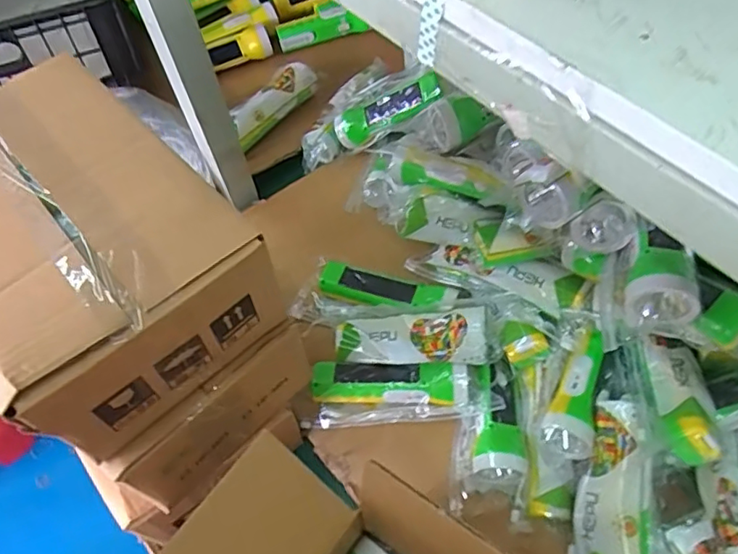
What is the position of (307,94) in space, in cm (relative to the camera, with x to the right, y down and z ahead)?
(-9.7, -28.9, 91.0)

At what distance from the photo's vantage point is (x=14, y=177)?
1.383 feet

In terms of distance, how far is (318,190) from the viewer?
82.6 cm

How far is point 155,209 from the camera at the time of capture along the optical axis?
400 millimetres

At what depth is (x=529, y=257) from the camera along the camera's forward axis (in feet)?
2.004

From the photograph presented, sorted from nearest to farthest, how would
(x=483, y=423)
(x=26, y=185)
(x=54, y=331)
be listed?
1. (x=54, y=331)
2. (x=26, y=185)
3. (x=483, y=423)

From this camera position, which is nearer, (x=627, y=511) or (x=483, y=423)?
(x=627, y=511)

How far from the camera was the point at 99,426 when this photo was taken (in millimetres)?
374

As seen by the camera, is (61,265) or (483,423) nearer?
(61,265)

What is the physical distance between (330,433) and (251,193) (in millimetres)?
379

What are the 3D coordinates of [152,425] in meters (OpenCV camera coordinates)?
(-0.161, 0.110, 0.427)

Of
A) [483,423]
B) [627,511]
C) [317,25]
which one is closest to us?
[627,511]

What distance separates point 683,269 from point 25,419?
47.4 cm

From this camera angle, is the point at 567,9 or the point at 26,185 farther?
the point at 26,185

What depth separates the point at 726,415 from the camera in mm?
512

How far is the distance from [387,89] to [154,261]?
524 millimetres

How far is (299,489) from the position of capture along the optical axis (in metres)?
0.369

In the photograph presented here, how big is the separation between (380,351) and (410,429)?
89 millimetres

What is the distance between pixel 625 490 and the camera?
1.632ft

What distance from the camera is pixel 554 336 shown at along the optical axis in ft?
1.932

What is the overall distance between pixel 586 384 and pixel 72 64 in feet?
1.763

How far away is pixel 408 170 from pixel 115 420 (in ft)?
1.287

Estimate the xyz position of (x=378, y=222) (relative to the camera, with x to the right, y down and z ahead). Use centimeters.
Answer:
(1.3, -7.4, 77.2)
